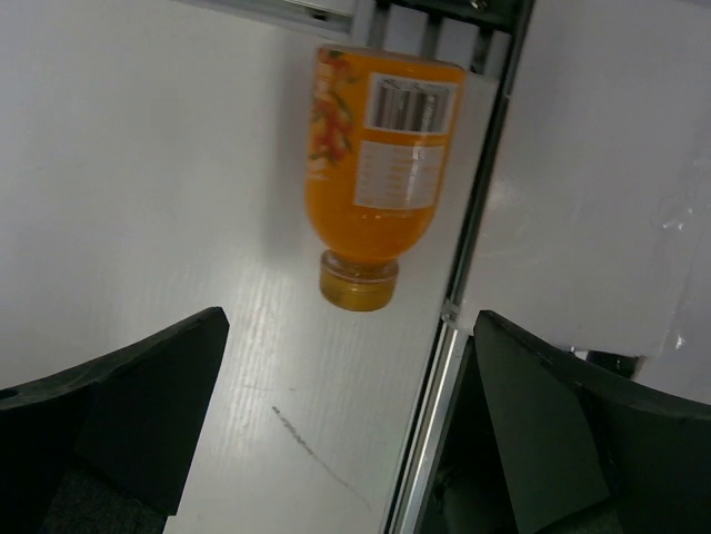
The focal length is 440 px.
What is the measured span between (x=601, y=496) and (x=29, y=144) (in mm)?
282

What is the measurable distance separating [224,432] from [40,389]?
206 millimetres

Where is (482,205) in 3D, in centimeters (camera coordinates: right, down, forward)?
(6.5, -3.3, 24.4)

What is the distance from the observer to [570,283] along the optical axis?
0.254 m

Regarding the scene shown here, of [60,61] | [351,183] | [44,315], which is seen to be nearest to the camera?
[351,183]

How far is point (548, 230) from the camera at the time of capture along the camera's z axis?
24.7 centimetres

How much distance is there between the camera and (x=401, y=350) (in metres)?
0.264

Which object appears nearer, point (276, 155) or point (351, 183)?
point (351, 183)

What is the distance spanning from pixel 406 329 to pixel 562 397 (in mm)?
181

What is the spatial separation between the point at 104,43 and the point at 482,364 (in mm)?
234

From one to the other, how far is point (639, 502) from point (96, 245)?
0.261 metres

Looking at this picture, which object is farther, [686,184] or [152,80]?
[686,184]

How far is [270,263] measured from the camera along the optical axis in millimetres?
247

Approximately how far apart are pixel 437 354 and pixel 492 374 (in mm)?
139

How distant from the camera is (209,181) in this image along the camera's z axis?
0.235 m

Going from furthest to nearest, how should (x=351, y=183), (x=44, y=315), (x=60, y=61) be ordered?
(x=44, y=315) > (x=60, y=61) > (x=351, y=183)

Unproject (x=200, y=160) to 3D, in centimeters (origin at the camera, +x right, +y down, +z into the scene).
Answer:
(-8.8, -5.5, 23.2)

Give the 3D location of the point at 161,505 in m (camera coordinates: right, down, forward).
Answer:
(-0.050, 0.060, 0.106)

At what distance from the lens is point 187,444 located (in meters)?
0.121

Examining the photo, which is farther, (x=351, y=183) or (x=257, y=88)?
(x=257, y=88)

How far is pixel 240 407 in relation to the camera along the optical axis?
0.870 ft

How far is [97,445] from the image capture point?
8.2 cm

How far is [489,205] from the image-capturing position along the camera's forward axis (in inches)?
9.51
